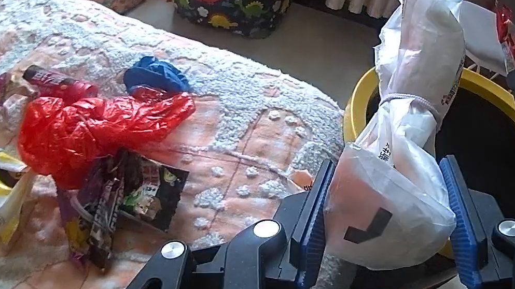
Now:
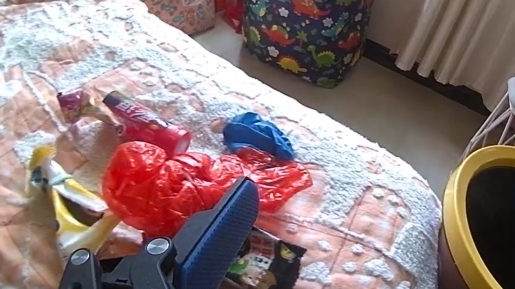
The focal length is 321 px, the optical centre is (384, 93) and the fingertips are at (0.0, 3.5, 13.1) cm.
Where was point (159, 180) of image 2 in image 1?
[55, 123]
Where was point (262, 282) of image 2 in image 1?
[150, 209]
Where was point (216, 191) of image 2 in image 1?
[107, 128]
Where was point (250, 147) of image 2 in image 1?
[144, 86]
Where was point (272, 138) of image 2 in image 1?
[163, 74]
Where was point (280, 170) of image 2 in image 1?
[167, 101]
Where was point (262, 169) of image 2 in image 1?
[152, 103]
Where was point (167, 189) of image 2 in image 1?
[62, 130]
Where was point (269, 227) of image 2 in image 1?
[165, 159]
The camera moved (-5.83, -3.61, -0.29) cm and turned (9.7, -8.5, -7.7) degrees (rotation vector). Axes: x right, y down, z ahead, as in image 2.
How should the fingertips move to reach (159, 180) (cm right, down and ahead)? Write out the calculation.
Match in image 1: (55, 123)
Lens distortion: too large to triangulate
Estimated depth ≈ 14.7 cm
Right of the camera ≈ -13.1 cm
Down from the camera ≈ 5.0 cm
From the fingertips = (right, down, depth) - fingertips = (-13.1, 5.0, 14.7) - (0.0, 3.5, 13.1) = (-13.1, 1.5, 1.6) cm
Between the fingers? no
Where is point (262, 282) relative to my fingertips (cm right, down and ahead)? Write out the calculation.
Match in image 1: (150, 209)
Lens distortion: too large to triangulate
Estimated depth ≈ 16.1 cm
Right of the camera ≈ -7.5 cm
Down from the camera ≈ 11.6 cm
From the fingertips = (right, down, depth) - fingertips = (-7.5, 11.6, 16.1) - (0.0, 3.5, 13.1) = (-7.5, 8.1, 3.0) cm
Between the fingers? no
